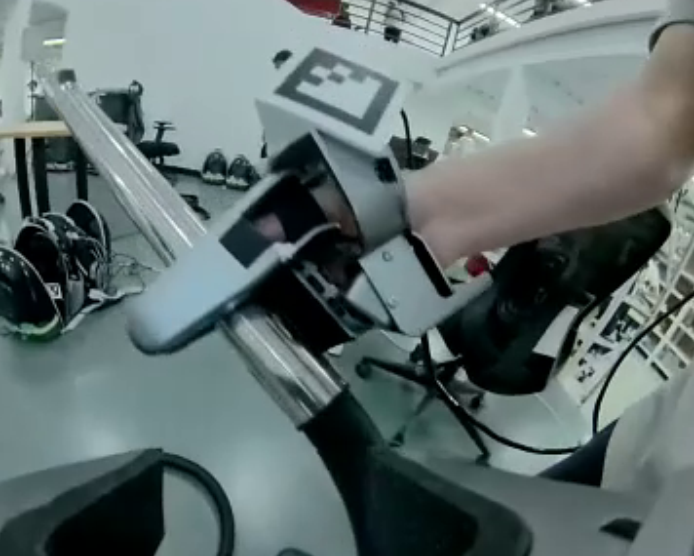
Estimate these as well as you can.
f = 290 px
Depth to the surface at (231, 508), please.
approx. 618 millimeters

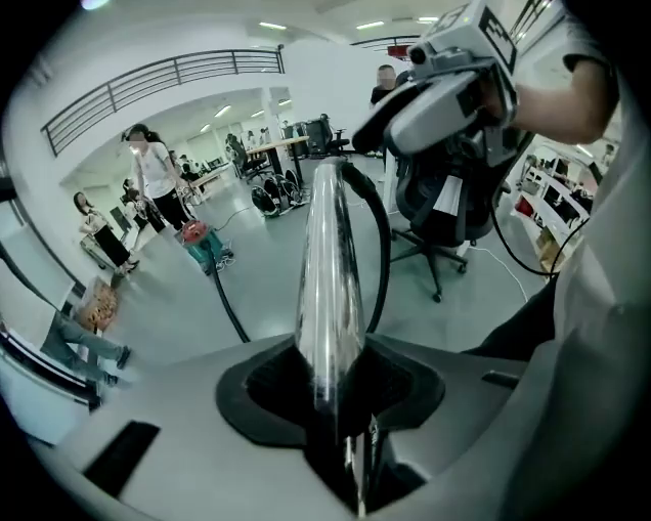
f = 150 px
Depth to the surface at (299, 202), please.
approx. 1944 millimeters

